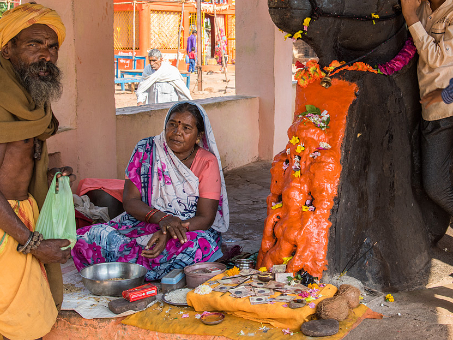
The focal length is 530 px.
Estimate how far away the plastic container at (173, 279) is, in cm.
298.6
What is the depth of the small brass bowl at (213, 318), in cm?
257.2
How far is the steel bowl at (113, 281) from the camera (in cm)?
303.5
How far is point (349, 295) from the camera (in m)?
2.654
